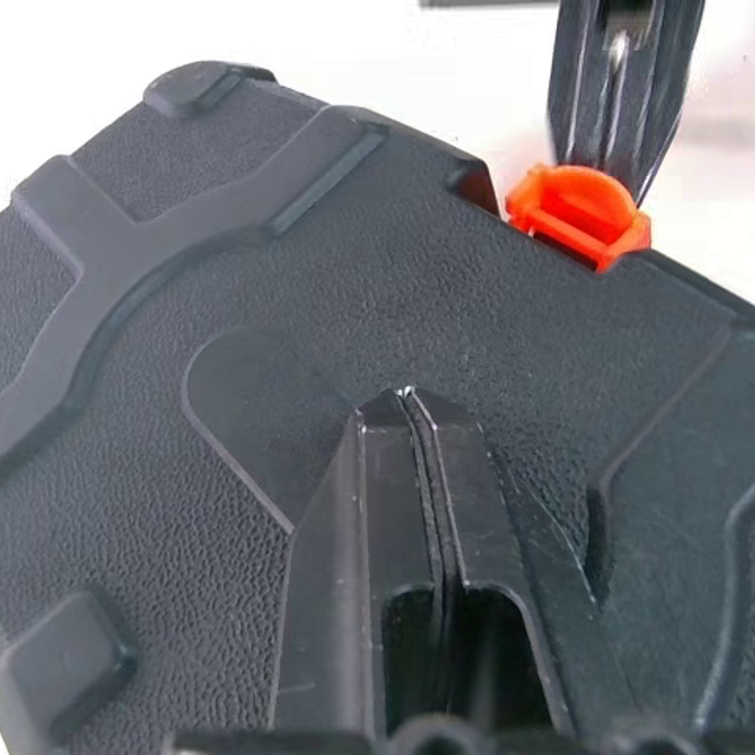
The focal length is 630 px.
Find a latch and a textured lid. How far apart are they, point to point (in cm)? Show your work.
Latch: at (576, 209), depth ≈ 12.5 cm
Textured lid: at (247, 283), depth ≈ 14.0 cm
Offset in the image plane ≈ 7.0 cm
Depth offset = 14.0 - 12.5 = 1.5 cm
Total distance = sqrt(offset in the image plane^2 + depth offset^2) = sqrt(7.0^2 + 1.5^2) = 7.2 cm
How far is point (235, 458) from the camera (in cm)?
11.3
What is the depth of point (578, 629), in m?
0.057
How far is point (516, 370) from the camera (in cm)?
11.3
